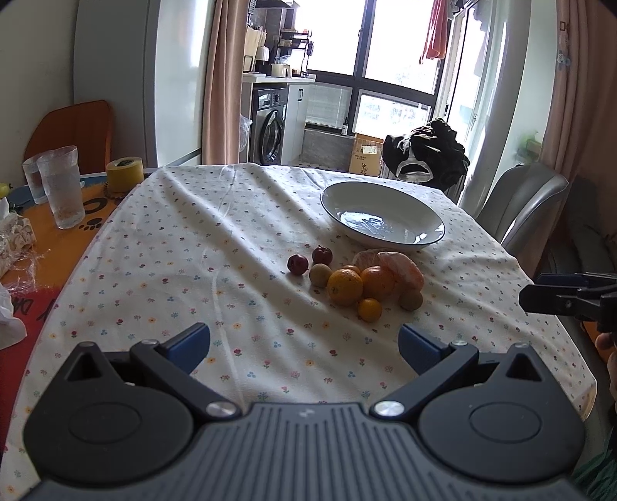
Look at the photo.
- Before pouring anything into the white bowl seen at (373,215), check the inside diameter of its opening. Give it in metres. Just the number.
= 0.194
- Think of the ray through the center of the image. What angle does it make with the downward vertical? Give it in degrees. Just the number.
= 55
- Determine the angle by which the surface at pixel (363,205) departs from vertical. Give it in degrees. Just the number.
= 66
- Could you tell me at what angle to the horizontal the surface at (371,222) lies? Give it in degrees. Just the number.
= 1
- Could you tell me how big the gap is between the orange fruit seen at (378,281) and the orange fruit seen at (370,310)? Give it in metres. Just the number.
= 0.014
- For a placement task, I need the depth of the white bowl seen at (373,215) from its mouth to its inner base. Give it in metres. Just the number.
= 0.033
